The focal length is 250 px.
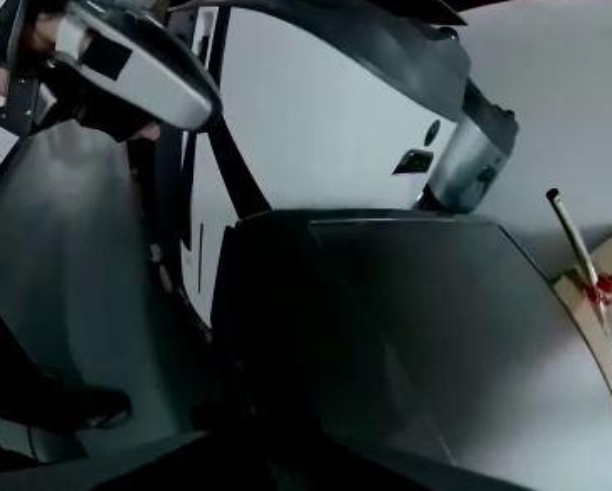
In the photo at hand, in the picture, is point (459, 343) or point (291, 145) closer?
point (459, 343)

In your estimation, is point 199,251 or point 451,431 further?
point 199,251

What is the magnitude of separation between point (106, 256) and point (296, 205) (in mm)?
1183

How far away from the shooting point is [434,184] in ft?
3.091

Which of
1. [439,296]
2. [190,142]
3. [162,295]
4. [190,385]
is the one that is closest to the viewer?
[439,296]

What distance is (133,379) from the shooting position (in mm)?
717

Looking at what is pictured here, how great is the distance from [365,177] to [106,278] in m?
1.208

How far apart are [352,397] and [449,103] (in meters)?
0.542

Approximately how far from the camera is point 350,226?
232 mm

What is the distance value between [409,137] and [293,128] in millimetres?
197

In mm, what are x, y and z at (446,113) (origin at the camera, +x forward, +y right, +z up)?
(458, 268, 259)

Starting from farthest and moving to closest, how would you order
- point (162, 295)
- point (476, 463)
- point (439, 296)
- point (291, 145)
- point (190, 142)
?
point (162, 295) → point (190, 142) → point (291, 145) → point (439, 296) → point (476, 463)

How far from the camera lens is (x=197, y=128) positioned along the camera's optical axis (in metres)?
0.134

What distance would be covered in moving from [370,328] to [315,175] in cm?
31.4

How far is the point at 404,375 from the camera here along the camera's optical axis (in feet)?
0.426

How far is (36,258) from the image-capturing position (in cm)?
90.0

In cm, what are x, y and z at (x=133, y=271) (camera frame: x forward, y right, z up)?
(106.9, -84.1, -9.4)

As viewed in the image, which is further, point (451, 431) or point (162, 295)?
point (162, 295)

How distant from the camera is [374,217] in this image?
0.261 metres

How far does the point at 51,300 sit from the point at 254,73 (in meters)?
1.246

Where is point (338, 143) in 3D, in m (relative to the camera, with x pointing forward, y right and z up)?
(0.391, 0.051, 0.155)

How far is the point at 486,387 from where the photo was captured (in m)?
0.142

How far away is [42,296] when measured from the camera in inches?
30.82
